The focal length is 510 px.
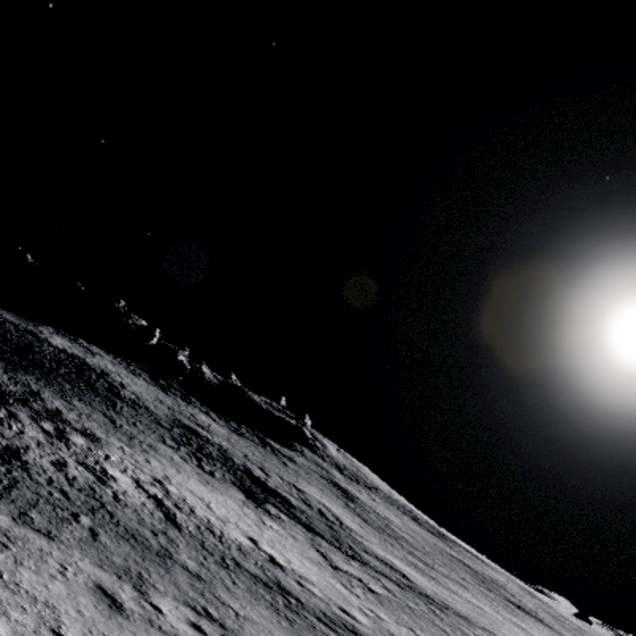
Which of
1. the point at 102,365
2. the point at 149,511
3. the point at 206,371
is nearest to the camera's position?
the point at 149,511

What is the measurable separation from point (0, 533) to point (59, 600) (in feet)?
7.52

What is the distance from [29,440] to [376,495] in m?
56.9

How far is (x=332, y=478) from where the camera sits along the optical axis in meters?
58.9

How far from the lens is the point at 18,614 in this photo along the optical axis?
7.03 meters

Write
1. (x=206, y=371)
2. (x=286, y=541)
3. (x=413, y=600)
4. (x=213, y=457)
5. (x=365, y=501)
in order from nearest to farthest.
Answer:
1. (x=286, y=541)
2. (x=413, y=600)
3. (x=213, y=457)
4. (x=365, y=501)
5. (x=206, y=371)

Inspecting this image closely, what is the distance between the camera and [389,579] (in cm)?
2774

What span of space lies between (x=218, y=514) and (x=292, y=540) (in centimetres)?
500

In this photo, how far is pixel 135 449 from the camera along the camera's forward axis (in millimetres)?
25302

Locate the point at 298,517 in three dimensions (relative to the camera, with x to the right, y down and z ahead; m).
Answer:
(-1.30, 11.92, 31.32)

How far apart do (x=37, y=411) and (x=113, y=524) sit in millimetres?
11456

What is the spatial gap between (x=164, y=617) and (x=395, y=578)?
22.9 metres

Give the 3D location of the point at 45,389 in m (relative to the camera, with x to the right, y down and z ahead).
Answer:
(-15.19, 3.98, 27.49)

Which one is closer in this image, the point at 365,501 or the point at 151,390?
the point at 151,390

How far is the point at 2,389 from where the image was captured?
2275 centimetres

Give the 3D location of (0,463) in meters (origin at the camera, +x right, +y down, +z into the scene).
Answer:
(-8.48, 3.89, 13.27)

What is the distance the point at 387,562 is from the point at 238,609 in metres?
23.7

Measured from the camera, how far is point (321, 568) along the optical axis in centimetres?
2205

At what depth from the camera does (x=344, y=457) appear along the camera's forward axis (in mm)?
81264

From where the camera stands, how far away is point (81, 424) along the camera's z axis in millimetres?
24250

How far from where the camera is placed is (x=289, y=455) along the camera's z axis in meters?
56.1

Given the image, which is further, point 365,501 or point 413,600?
point 365,501

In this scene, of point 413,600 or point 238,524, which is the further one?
point 413,600
